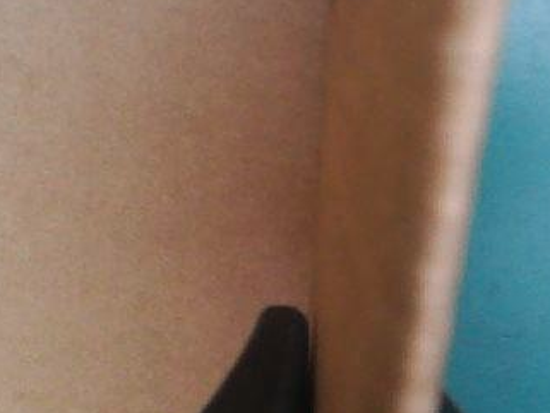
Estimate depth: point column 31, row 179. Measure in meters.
Looking through the camera, point column 31, row 179 is about 0.160 metres away.
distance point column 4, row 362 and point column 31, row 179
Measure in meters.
The distance of point column 4, row 362 from point column 31, row 179 is about 0.039 metres.
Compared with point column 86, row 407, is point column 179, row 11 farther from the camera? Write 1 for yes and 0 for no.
0
